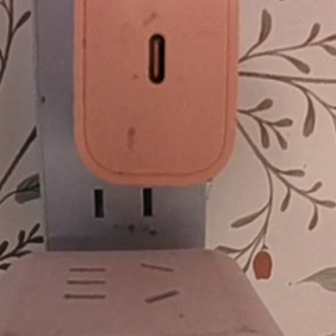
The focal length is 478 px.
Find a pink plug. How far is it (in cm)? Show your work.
Location: (154, 77)
Edge pixels: (76, 61), (237, 61)
Apparent size = 237 - 76 = 161 px
Actual size ~ 2.7 cm
Distance from the camera = focal length * actual size / apparent size = 478 * 2.7 / 161 = 8.0 cm
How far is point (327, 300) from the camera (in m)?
0.161
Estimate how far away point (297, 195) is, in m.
0.153
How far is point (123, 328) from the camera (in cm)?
7.5
